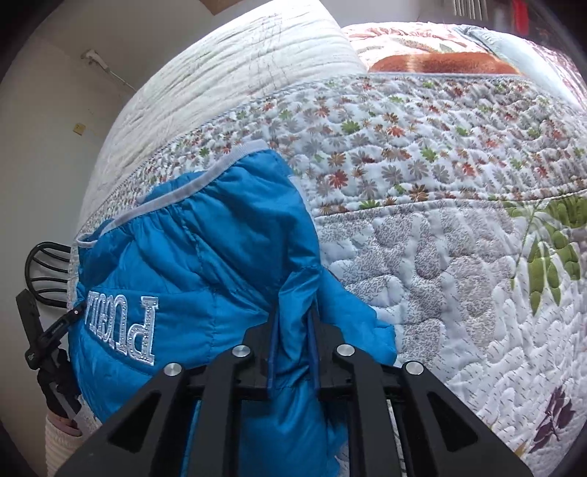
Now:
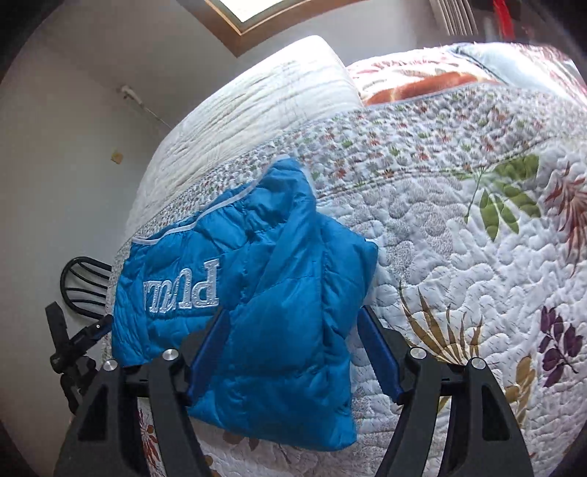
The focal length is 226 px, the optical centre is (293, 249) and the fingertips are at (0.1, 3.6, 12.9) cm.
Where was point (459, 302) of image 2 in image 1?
[481, 405]
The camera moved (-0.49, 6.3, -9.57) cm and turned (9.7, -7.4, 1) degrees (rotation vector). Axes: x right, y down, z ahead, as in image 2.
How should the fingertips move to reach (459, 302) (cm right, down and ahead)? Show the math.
Match in image 1: (481, 405)
Lens distortion: too large to triangulate
Estimated depth ≈ 13.9 cm
Right of the camera ≈ 13.1 cm
Down from the camera ≈ 4.1 cm
From the fingertips = (right, down, depth) - fingertips = (13.1, 4.1, 13.9) - (0.1, 3.6, 12.9) = (13.0, 0.5, 1.0) cm
Between the fingers? no
